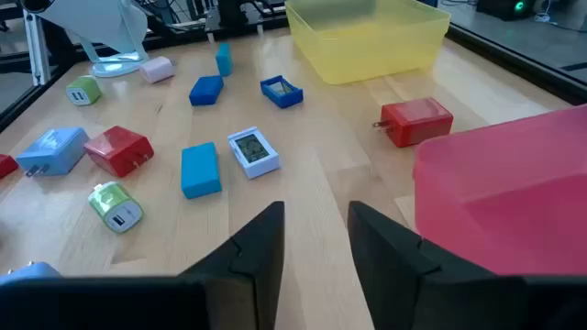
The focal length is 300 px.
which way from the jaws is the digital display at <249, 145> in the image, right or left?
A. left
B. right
A
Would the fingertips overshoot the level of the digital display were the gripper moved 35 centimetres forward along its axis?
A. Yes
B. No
A
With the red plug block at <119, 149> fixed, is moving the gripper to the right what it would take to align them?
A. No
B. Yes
A
